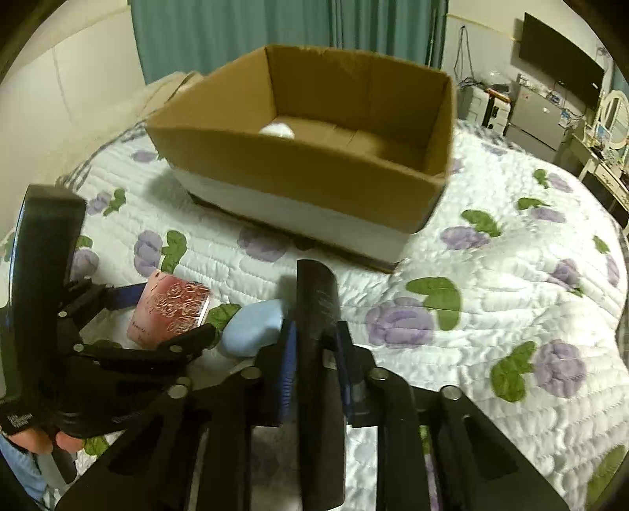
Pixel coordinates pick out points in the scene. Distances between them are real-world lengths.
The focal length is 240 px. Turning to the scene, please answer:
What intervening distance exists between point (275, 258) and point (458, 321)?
5.72 inches

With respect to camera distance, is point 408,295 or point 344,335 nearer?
point 344,335

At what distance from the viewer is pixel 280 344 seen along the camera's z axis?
97 millimetres

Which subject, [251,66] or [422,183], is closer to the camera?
[422,183]

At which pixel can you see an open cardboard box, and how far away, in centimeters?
(315, 168), 12.0 centimeters

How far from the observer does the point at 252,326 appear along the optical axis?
150 mm

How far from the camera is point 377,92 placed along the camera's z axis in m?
0.218

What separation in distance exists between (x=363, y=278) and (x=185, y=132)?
0.551 ft

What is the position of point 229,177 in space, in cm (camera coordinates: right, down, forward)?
(-5.9, -6.1, 15.5)

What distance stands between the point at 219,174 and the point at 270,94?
0.631 feet

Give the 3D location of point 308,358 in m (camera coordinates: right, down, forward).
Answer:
(-0.002, 0.045, 0.111)

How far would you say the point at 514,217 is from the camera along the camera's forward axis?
0.186m

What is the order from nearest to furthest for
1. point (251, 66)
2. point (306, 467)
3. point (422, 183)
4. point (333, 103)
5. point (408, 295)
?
point (306, 467), point (422, 183), point (408, 295), point (251, 66), point (333, 103)

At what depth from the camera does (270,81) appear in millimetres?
247

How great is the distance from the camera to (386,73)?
0.193 metres

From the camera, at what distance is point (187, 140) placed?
0.136 meters

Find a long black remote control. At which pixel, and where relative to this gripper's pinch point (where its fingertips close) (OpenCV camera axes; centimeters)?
[319, 354], offset (0.2, 0.7, -1.7)

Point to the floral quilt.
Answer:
[491,315]

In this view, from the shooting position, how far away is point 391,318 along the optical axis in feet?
0.503

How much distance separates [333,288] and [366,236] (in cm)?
4.0
